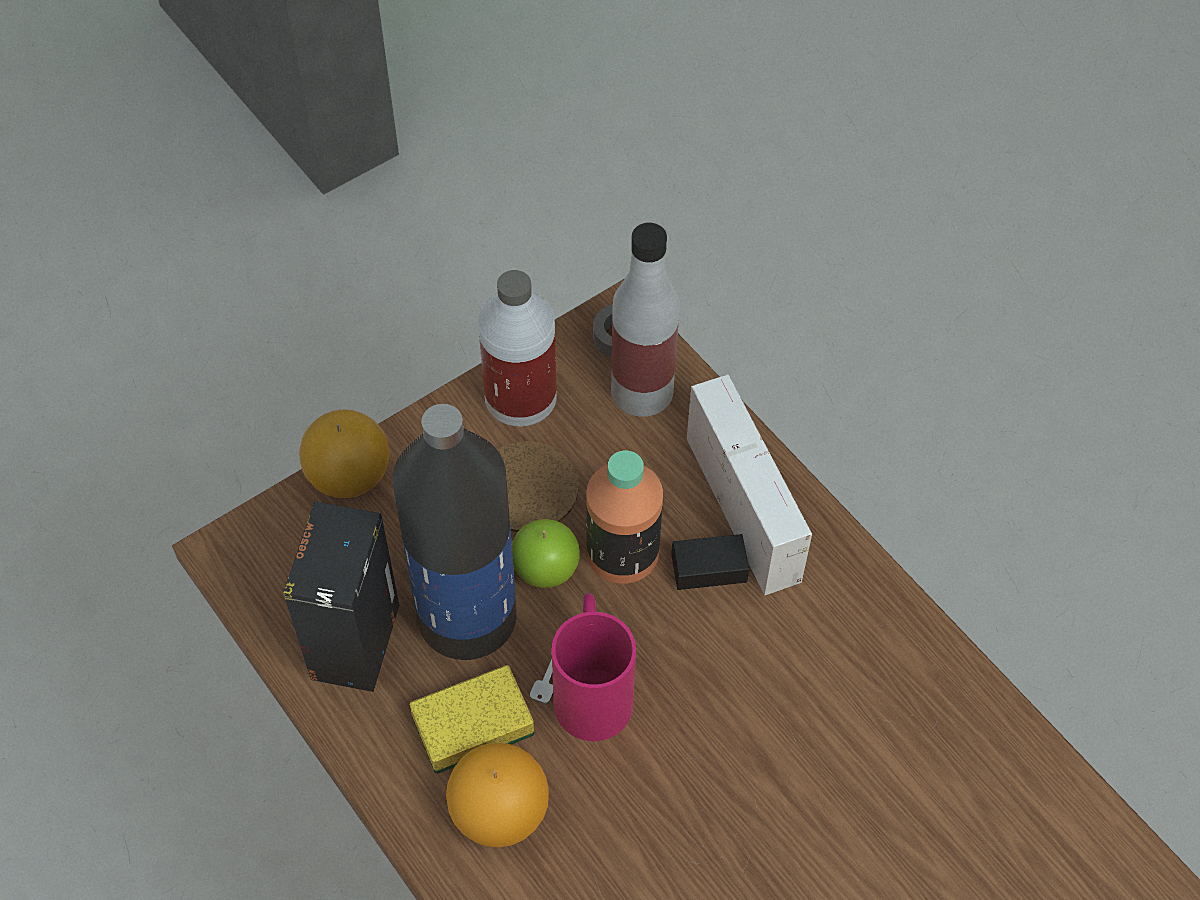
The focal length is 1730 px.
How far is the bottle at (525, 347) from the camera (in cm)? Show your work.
True size ≈ 6.7 cm
Edges: (480, 349), (555, 346)
Size in the image = sqrt((555 - 480)^2 + (349 - 346)^2) = 75 px
Distance from the camera = focal length * true size / size in the image = 1730 * 6.7 / 75 = 154.5 cm
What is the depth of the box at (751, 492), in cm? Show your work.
True size ≈ 19.9 cm
Edges: (698, 384), (797, 583)
Size in the image = sqrt((797 - 698)^2 + (583 - 384)^2) = 222 px
Distance from the camera = focal length * true size / size in the image = 1730 * 19.9 / 222 = 155.1 cm
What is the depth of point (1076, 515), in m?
2.478
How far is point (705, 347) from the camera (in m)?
2.635
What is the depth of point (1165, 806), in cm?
224.3
